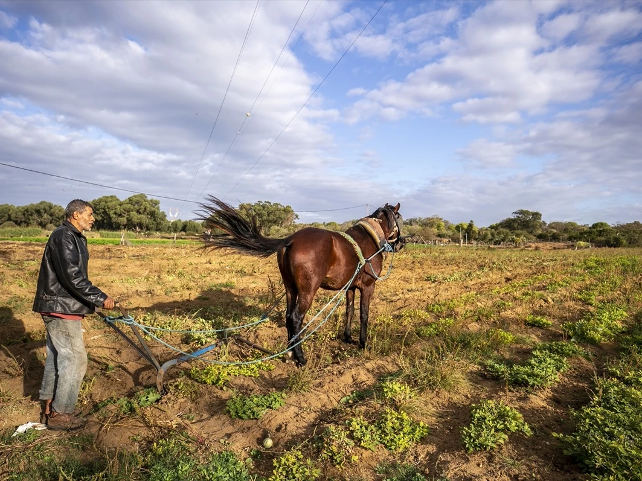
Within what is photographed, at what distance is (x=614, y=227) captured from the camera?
146 feet

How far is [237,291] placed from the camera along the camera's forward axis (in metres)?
10.6

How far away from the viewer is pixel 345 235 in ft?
19.5

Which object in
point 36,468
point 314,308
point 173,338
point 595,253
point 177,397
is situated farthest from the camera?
point 595,253

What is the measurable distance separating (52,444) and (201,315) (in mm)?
4070

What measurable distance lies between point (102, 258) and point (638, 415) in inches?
830

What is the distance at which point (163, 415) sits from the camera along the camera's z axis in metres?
3.84

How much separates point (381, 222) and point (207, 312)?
4144 mm

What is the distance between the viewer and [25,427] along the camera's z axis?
11.7ft

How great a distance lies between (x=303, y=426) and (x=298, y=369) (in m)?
1.30

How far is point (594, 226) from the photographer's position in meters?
47.6

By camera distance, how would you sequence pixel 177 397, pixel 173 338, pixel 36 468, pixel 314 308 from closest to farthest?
pixel 36 468, pixel 177 397, pixel 173 338, pixel 314 308

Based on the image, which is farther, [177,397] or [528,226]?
[528,226]

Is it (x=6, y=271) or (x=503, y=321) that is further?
(x=6, y=271)

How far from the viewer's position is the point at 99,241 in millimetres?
37805

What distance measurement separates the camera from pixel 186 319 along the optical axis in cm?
650

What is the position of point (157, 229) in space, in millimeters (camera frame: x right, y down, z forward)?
(-28670, -1978, 62170)

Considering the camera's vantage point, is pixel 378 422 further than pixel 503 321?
No

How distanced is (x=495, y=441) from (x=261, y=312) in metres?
5.34

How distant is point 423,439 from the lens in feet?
11.4

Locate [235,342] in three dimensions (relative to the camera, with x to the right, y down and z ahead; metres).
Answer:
(-1.40, 1.68, 5.87)

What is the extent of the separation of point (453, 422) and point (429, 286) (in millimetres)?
8171

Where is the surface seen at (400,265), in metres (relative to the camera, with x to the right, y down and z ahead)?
(3.97, 1.28, 18.04)
